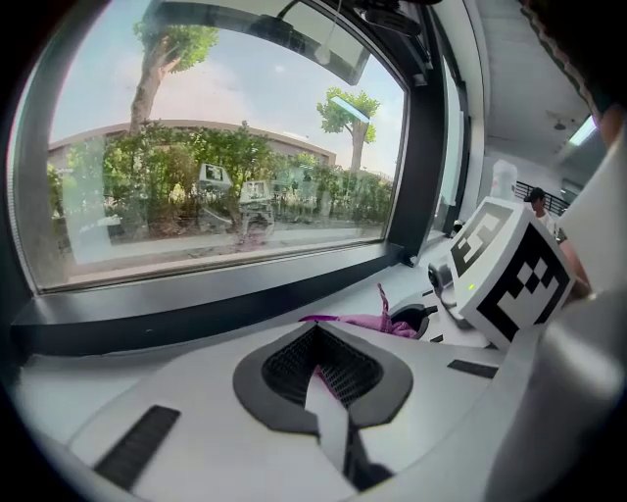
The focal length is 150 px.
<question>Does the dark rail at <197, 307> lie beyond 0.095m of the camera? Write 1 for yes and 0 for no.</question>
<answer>1</answer>
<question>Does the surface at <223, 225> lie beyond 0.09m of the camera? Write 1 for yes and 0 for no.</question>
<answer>1</answer>
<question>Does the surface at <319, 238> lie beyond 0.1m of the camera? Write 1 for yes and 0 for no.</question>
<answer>1</answer>
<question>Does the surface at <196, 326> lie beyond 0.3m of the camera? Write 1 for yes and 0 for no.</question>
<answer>0</answer>
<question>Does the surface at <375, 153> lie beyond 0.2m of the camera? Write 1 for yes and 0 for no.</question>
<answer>1</answer>
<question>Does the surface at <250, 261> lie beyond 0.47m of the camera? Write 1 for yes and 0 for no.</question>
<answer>0</answer>
